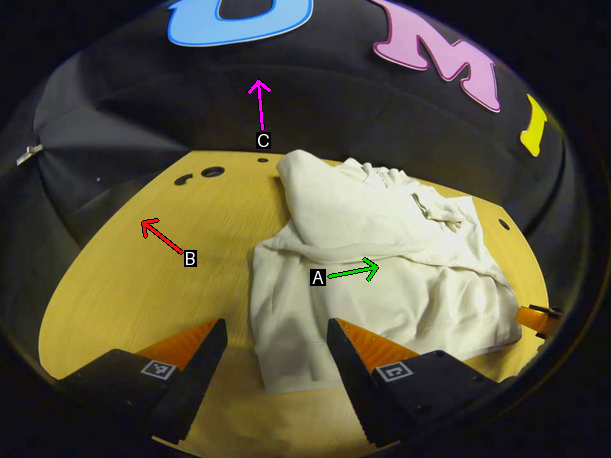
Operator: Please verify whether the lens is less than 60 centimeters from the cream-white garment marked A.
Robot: yep
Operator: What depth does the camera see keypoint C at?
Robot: 28.7 centimeters
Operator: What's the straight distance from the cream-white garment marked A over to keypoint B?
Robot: 37.2 centimeters
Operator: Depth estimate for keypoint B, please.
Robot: 26.5 centimeters
